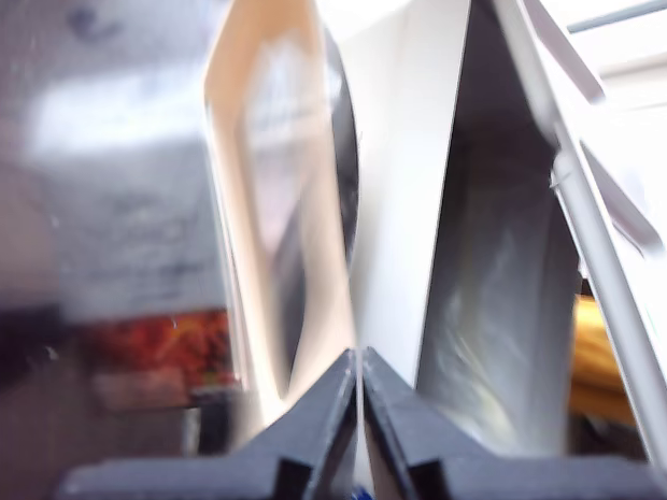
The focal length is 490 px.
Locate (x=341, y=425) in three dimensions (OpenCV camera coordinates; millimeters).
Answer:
(2, 36, 98)

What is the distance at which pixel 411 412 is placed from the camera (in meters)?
0.093

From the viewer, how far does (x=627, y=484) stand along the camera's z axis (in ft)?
0.169

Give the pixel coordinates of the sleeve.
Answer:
(152,263)

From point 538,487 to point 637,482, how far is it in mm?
11

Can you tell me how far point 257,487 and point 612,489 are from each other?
0.126 feet

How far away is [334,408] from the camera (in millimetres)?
96

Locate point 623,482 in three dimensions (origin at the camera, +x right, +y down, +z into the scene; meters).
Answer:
(0.032, 0.025, 0.052)

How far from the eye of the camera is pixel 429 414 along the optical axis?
0.301 ft

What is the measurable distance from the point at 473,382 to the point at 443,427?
15.08 inches

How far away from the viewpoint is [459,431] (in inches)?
3.38

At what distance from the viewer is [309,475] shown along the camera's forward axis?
7.1 centimetres

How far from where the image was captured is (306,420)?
0.297ft

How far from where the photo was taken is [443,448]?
8.0 cm
